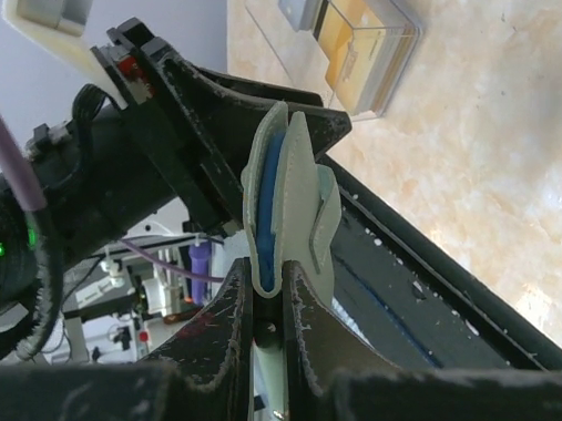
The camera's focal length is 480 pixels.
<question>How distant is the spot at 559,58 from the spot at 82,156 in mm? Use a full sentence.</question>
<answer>Taking depth into account, the spot at 82,156 and the spot at 559,58 are 257mm apart.</answer>
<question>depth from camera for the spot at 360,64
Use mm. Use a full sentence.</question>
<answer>The spot at 360,64 sits 388mm from the camera.</answer>
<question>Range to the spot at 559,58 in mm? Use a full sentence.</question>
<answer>The spot at 559,58 appears at a camera distance of 264mm.</answer>
